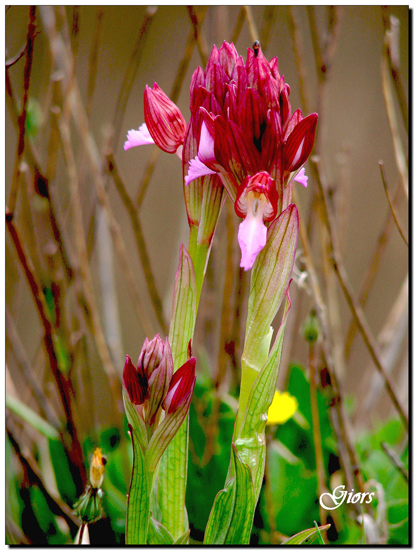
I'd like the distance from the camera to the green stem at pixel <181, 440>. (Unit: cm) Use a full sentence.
The green stem at pixel <181, 440> appears at a camera distance of 13.2 centimetres.
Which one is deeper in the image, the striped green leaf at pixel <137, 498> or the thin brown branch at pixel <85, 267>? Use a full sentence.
Of the thin brown branch at pixel <85, 267> and the striped green leaf at pixel <137, 498>, the one farther from the camera is the thin brown branch.
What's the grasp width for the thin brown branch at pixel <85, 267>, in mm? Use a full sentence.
For the thin brown branch at pixel <85, 267>, the width is 3 millimetres.
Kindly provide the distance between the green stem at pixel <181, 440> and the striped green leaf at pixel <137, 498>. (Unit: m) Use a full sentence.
Going straight from the green stem at pixel <181, 440> to the striped green leaf at pixel <137, 498> covers 0.015 metres.
